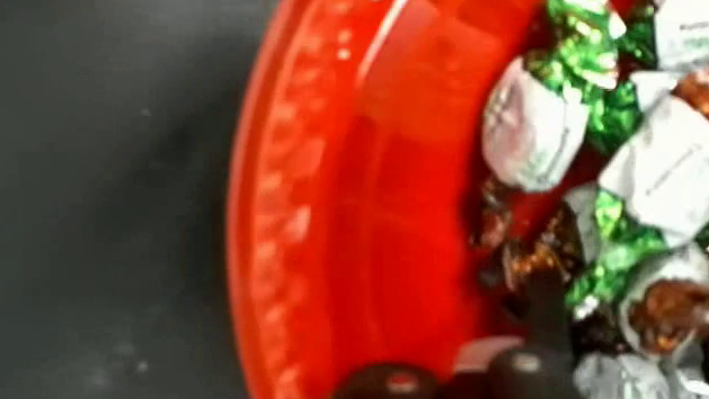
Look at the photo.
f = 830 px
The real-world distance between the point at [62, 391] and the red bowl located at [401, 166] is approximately 7.5 centimeters.
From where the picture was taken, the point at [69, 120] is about 16.1 centimeters away.
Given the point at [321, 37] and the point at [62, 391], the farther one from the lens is the point at [62, 391].
